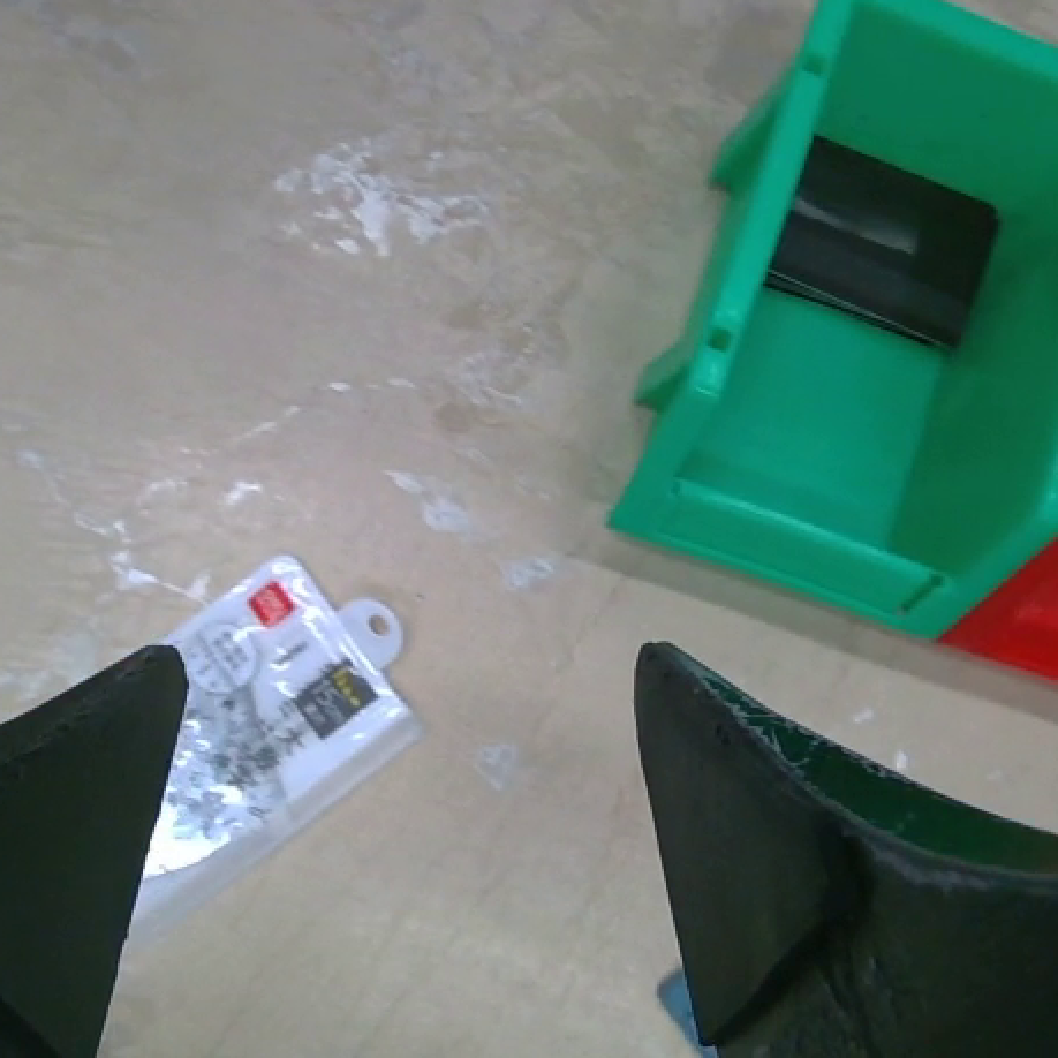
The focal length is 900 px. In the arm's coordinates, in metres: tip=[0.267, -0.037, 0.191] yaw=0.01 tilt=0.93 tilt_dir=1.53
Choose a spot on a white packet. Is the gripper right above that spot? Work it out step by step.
White packet: at (261, 713)
Where the gripper would land: (396, 630)
Gap right in the picture ≈ -0.046 m
Gap up in the picture ≈ -0.029 m
Picture right, in the arm's axes = (cos(yaw), sin(yaw)) = (cos(0.01), sin(0.01)) = (1.000, 0.010)
Picture up, in the arm's axes = (-sin(yaw), cos(yaw)) = (-0.010, 1.000)
Move = gap right · picture right + gap up · picture up = -0.046 · (1.000, 0.010) + (-0.029) · (-0.010, 1.000) = (-0.046, -0.029) m
Goal = tip + move = (0.267, -0.037) + (-0.046, -0.029) = (0.221, -0.066) m
Distance to move = √((-0.046)² + (-0.029)²) = 0.054 m
Lined up (within 0.02 m)? 0.054 ≥ 0.02, so no
